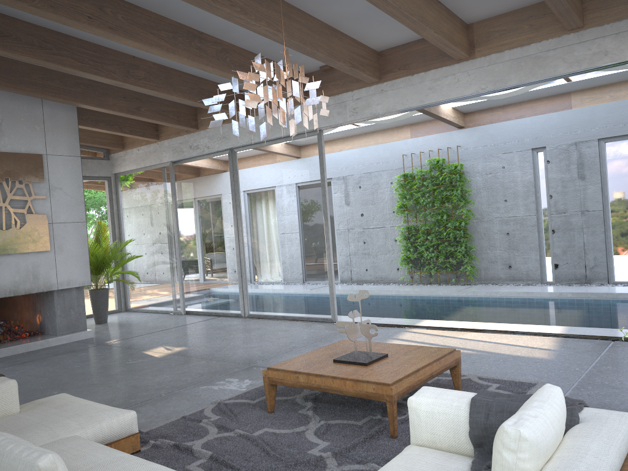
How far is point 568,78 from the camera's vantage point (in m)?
8.79

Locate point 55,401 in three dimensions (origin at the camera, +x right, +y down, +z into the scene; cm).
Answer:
(-177, 114, 373)

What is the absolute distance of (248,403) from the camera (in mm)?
4317

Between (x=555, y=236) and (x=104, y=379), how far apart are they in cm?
784

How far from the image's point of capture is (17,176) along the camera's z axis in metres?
7.29

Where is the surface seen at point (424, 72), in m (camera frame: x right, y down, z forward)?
(1.32, -1.94, 6.48)

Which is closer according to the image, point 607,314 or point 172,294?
point 607,314

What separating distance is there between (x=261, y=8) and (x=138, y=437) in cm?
391

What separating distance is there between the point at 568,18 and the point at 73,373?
6.17 metres

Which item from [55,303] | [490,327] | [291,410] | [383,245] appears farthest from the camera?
[383,245]

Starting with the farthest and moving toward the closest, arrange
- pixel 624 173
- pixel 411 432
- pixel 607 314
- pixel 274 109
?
1. pixel 624 173
2. pixel 607 314
3. pixel 274 109
4. pixel 411 432

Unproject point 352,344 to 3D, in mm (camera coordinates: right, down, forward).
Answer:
(330, 922, 4604)

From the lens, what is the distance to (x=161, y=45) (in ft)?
18.7

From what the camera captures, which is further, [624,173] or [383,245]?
[383,245]

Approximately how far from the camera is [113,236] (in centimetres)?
1071

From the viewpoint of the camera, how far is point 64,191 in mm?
7827

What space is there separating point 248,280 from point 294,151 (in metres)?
2.24

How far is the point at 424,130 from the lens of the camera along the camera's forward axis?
11290mm

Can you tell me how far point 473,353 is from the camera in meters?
5.38

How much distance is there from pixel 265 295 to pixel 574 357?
478 cm

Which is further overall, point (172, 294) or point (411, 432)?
point (172, 294)

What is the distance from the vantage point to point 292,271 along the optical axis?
26.8 feet

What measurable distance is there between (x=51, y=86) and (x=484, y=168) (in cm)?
752
